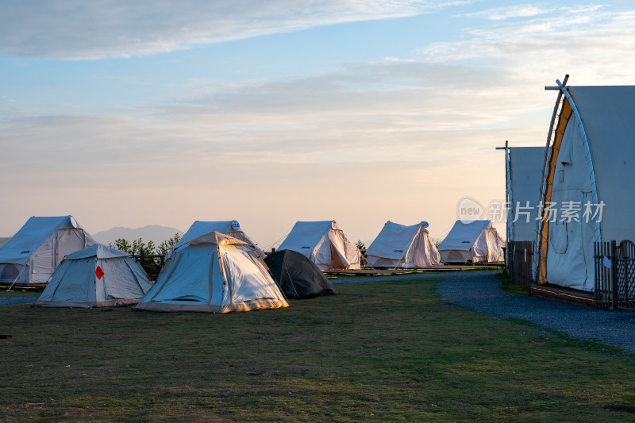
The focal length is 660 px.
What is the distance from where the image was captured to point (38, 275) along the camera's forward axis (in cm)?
2681

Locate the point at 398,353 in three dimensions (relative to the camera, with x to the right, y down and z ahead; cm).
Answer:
(111, 194, 901)

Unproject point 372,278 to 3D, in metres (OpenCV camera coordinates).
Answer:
(2.46, 2.97, 29.34)

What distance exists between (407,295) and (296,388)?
12605 millimetres

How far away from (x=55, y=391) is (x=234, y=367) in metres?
2.16

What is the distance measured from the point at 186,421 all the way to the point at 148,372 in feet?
7.98

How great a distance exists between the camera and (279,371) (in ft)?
25.9

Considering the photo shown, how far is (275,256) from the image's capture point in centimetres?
1925

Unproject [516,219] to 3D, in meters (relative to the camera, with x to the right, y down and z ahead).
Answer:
(8.95, 0.36, 29.62)

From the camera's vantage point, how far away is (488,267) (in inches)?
1459

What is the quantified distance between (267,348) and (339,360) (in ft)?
5.14

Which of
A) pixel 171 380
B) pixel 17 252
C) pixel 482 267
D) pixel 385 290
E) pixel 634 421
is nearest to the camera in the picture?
pixel 634 421

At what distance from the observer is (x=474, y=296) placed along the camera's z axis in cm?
1839

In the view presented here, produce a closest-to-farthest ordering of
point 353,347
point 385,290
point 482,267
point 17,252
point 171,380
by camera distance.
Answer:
1. point 171,380
2. point 353,347
3. point 385,290
4. point 17,252
5. point 482,267

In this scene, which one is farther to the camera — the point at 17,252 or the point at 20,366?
the point at 17,252

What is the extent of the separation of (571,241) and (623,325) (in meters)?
7.29

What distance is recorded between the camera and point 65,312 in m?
15.9

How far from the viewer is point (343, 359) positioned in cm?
869

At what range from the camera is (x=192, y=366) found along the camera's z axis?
8.28 m

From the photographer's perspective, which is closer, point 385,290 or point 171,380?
point 171,380

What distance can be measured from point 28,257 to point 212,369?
68.6ft

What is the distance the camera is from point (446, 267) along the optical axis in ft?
123

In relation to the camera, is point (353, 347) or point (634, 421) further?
point (353, 347)
